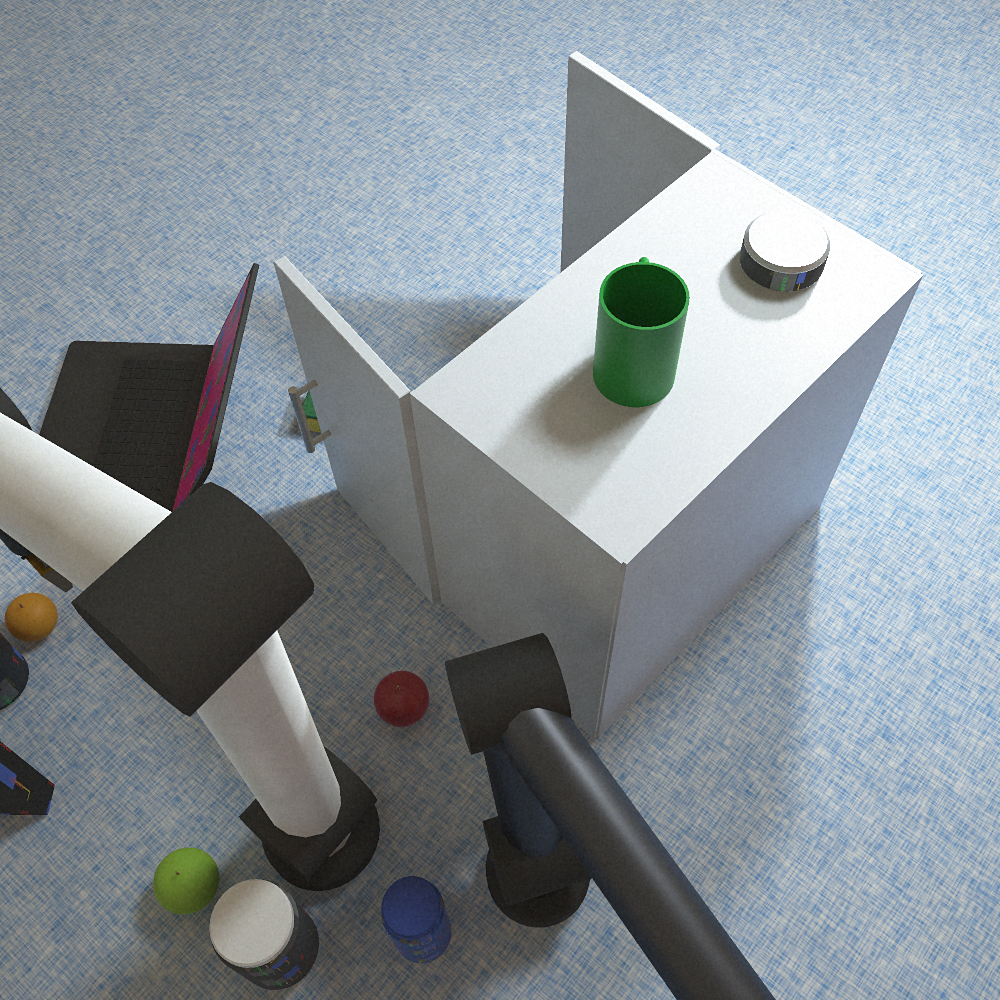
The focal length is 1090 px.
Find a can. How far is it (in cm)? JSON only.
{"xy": [784, 251], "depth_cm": 106.9}
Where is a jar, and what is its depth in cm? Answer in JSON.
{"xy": [416, 919], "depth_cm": 107.2}
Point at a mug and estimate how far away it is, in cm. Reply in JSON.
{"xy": [637, 351], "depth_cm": 94.8}
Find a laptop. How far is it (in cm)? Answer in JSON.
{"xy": [148, 407], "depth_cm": 157.5}
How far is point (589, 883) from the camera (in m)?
1.227
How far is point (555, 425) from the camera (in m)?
1.009
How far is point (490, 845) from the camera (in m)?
1.119
